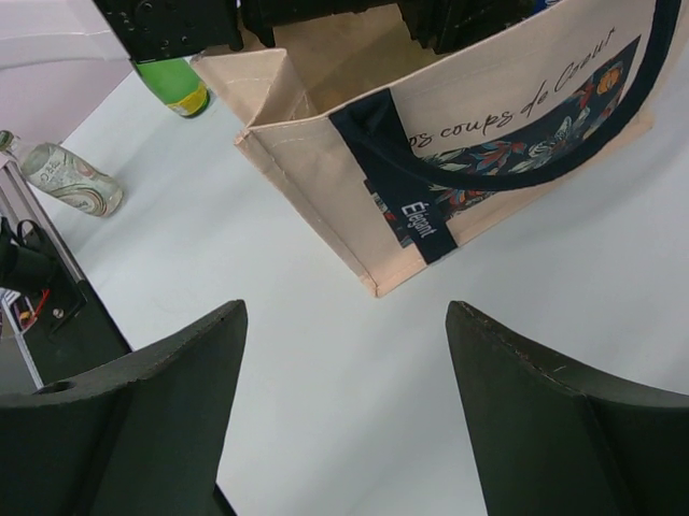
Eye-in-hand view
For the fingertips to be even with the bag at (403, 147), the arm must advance 6 in.
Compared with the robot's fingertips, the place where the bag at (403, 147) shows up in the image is higher.
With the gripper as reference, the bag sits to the right.
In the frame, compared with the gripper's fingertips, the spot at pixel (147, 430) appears lower.
